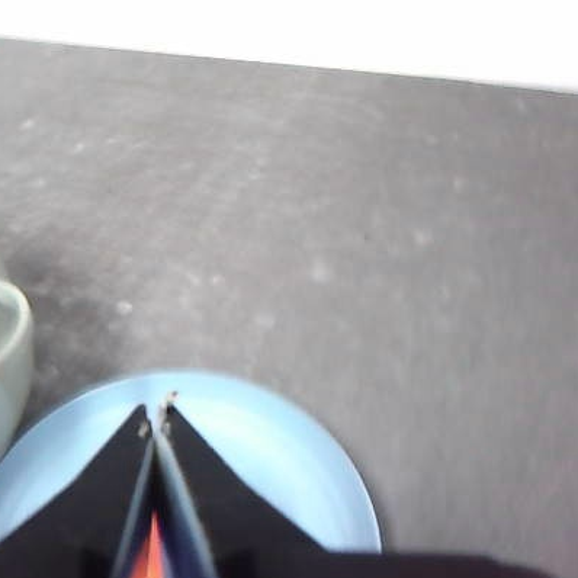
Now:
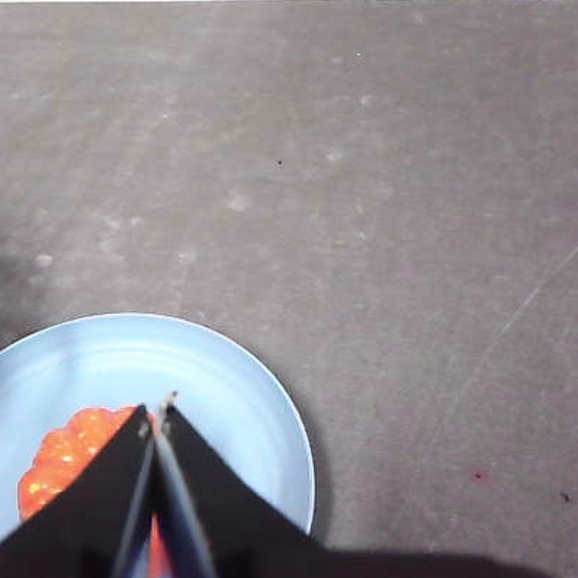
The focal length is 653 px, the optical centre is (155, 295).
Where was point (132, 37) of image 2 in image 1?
[228, 94]
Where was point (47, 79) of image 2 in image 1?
[142, 127]
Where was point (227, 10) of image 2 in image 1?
[324, 77]
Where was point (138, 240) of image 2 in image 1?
[218, 299]
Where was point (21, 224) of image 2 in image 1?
[105, 268]
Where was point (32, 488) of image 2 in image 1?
hidden
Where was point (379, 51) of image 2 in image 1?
[477, 134]
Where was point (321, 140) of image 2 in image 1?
[411, 219]
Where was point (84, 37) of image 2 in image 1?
[182, 89]
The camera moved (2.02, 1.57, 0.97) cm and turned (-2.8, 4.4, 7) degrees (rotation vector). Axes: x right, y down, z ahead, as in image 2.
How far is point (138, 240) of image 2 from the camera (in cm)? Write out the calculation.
Same point in image 1: (218, 299)
Lens distortion: small
Corrected for the turn = (218, 299) rotated by (2.8, -4.4, -7) degrees = (166, 263)
Disparity in x = 166 − 138 = 28 px
Pixels from centre = 166 − 155 = 11 px
Depth = (focal length × move right − pixels from centre × move ahead) / disparity = (653 × 2.02 − 11 × 0.97) / 28 = (1319.06 − 10.67) / 28 = 1308.39 / 28 = 46.7 cm
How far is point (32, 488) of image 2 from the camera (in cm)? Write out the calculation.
Same point in image 1: hidden, so can't triangulate
Depth ≈ 27.7 cm
